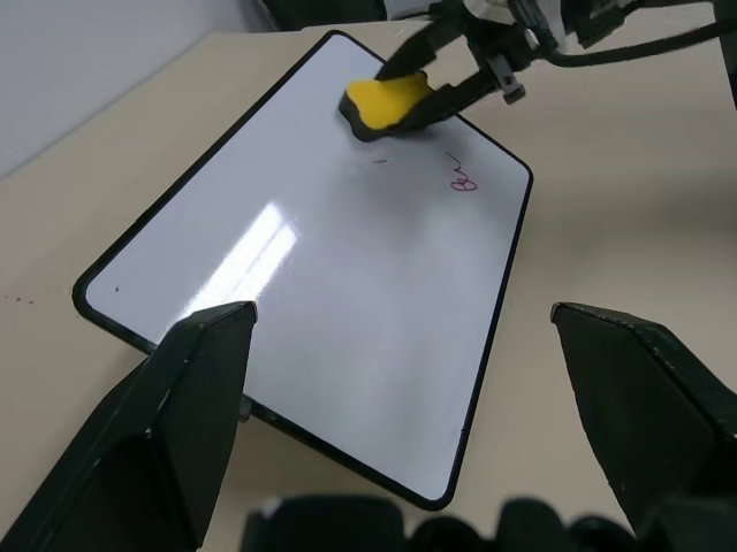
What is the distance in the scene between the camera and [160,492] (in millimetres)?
62

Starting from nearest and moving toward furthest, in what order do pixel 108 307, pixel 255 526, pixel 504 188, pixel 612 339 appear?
pixel 255 526 → pixel 612 339 → pixel 108 307 → pixel 504 188

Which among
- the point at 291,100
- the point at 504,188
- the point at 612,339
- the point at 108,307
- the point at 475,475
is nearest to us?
the point at 612,339

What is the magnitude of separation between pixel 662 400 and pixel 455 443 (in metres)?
0.167

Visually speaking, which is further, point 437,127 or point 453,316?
point 437,127

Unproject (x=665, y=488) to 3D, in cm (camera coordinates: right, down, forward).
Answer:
(4.4, 3.1, 6.6)

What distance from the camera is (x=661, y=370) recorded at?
0.067 m

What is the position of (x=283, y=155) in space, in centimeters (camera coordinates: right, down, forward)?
(-4.7, -6.8, 25.1)

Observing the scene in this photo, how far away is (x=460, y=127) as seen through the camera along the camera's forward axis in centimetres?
33.4

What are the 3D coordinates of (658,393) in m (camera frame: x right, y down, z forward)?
(0.044, 0.017, 0.068)

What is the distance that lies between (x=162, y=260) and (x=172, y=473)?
152 mm

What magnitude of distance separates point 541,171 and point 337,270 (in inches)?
8.47

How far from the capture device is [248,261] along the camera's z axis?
8.43 inches

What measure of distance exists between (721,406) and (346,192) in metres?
0.219

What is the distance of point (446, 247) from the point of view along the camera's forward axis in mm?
277

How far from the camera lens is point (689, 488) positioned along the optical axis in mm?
62

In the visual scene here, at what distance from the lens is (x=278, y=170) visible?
0.245m

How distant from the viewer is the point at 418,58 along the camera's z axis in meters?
0.299

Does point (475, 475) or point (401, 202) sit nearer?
point (475, 475)

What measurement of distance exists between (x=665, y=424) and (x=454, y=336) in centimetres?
18.5

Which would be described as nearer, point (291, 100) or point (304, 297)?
point (304, 297)

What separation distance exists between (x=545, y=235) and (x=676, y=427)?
26.6 centimetres

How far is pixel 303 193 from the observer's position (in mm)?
246
